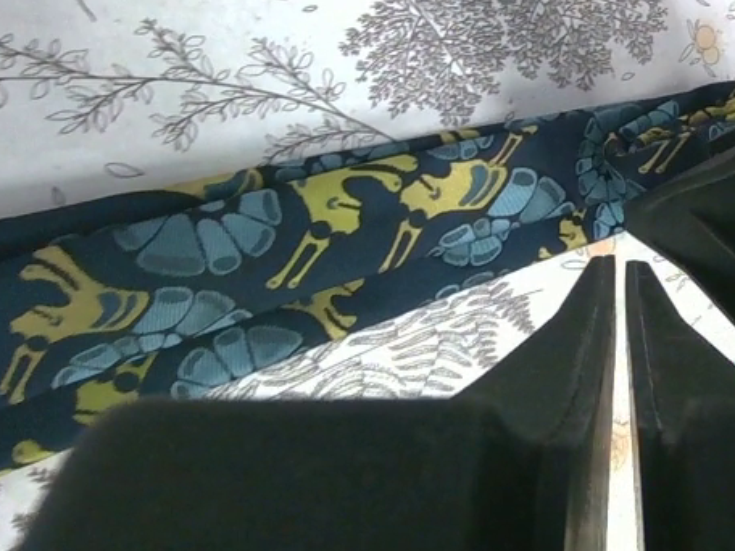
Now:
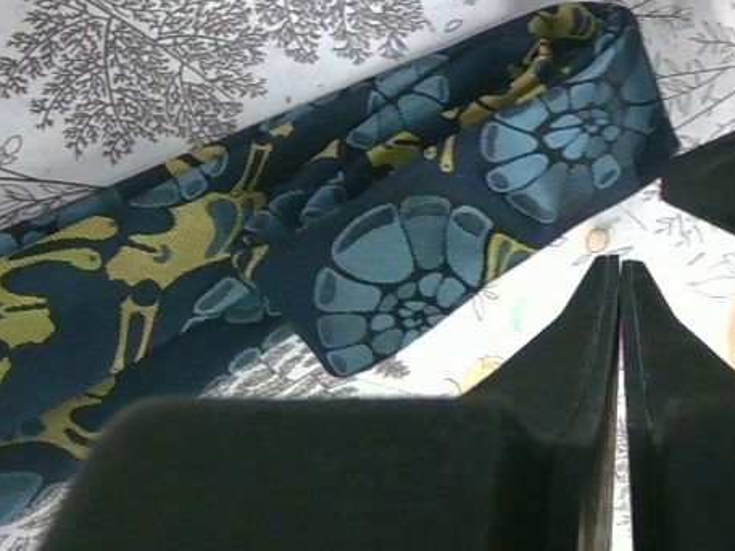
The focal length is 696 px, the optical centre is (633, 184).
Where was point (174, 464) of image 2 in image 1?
on the gripper
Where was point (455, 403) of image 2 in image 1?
on the gripper
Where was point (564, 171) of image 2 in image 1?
hidden
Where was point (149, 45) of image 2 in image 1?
[437, 41]
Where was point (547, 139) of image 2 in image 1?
hidden
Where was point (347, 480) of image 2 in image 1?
on the gripper
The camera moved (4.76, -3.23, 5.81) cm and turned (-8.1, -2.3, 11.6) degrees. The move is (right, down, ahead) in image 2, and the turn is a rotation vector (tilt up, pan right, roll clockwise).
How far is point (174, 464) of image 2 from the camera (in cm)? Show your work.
Same point in image 1: it moves with the camera, so can't triangulate
Depth ≈ 3.2 cm
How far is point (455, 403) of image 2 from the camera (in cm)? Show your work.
Same point in image 1: it moves with the camera, so can't triangulate
Depth ≈ 3.4 cm
